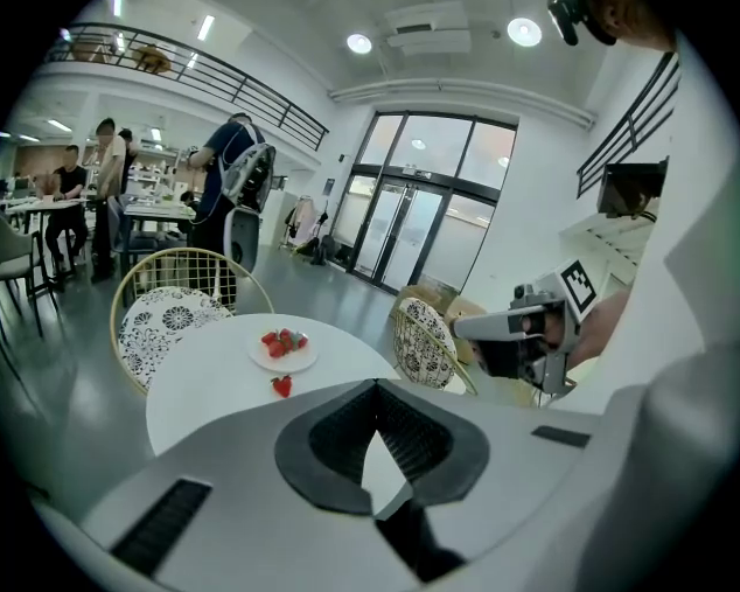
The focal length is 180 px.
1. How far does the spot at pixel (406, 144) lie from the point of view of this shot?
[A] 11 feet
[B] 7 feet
[A]
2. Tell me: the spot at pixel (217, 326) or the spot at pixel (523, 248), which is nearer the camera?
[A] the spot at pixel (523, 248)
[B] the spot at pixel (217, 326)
[B]
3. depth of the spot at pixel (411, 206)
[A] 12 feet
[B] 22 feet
[A]
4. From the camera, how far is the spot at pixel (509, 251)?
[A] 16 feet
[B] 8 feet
[B]
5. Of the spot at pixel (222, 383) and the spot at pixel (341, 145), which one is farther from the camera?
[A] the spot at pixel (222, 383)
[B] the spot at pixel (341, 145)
[B]
